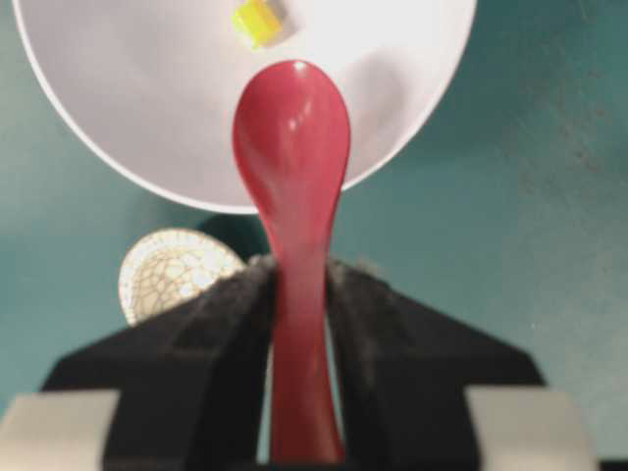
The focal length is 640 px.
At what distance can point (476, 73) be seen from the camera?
0.25m

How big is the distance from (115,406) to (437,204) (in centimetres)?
21.6

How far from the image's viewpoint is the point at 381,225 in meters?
0.28

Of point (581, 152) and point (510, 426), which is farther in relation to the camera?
point (581, 152)

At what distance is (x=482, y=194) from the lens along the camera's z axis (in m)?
0.27

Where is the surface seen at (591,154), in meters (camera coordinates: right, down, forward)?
(0.113, -0.036, 0.256)

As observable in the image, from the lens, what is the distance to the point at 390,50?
0.762 feet

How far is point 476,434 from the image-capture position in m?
0.07

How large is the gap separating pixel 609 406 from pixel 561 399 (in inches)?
9.80

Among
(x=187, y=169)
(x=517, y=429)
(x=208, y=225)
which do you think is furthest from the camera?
(x=208, y=225)

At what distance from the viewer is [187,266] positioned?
299 millimetres

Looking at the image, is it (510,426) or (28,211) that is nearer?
(510,426)

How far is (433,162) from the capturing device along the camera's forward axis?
26.8 cm

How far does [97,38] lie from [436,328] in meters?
0.19

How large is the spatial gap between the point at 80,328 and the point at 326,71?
7.05 inches

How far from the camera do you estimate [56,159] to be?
0.29 meters

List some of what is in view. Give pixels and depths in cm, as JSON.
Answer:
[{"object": "block", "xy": [257, 19], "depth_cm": 24.9}]

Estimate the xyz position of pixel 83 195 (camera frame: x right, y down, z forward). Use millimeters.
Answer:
(-105, -23, 297)
